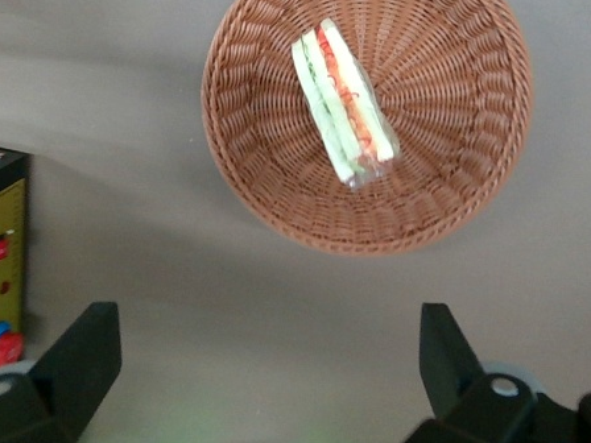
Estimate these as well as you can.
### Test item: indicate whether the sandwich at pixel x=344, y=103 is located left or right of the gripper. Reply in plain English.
My answer: right.

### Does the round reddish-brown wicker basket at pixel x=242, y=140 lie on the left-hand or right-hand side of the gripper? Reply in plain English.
Looks like left.

